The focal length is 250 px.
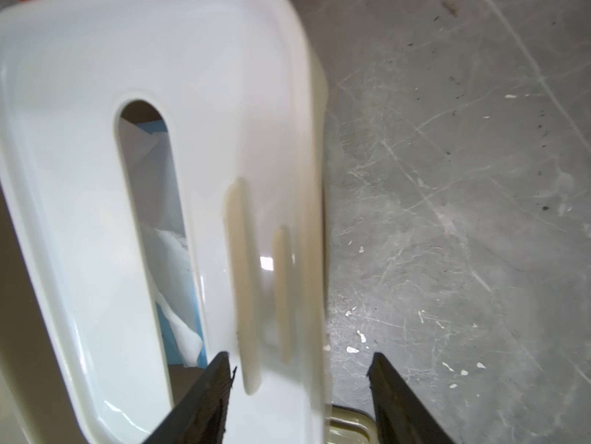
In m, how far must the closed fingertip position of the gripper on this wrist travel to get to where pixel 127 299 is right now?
0.081

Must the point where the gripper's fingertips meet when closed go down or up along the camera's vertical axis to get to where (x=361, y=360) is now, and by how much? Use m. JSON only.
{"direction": "down", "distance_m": 0.055}

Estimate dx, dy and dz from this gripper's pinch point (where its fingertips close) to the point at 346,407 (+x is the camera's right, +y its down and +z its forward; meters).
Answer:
(0.042, 0.096, 0.117)

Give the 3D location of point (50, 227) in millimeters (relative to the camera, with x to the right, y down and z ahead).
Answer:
(-108, 2, 110)

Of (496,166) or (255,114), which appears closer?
(255,114)

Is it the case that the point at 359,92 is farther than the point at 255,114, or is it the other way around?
the point at 359,92

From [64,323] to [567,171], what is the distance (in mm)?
303

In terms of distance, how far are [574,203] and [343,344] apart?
18.5cm

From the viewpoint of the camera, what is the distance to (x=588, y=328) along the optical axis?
0.177 metres

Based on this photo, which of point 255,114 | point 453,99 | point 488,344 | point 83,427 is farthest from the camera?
point 488,344

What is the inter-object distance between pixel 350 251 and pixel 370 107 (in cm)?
9.7

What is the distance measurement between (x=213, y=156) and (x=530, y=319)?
23.8cm

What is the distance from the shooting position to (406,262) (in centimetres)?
18.7

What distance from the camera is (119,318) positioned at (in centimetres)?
11.5

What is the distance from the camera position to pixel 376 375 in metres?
0.086

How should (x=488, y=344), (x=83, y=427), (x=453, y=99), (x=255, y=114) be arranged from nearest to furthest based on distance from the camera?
1. (x=255, y=114)
2. (x=83, y=427)
3. (x=453, y=99)
4. (x=488, y=344)

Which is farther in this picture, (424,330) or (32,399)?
(424,330)

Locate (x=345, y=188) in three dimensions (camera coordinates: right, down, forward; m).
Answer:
(0.037, -0.023, 0.184)

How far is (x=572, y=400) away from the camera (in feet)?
0.612

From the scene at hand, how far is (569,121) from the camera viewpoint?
0.523 ft

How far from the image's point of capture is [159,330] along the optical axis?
4.60 inches

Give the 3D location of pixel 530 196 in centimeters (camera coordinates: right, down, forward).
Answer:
(16.0, -1.6, 16.9)

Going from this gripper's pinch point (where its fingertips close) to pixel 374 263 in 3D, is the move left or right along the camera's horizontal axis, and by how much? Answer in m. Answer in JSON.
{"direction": "right", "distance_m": 0.060}

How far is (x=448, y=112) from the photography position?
0.168m

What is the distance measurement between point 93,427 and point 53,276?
0.254 ft

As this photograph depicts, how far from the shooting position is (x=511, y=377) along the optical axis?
19.0 centimetres
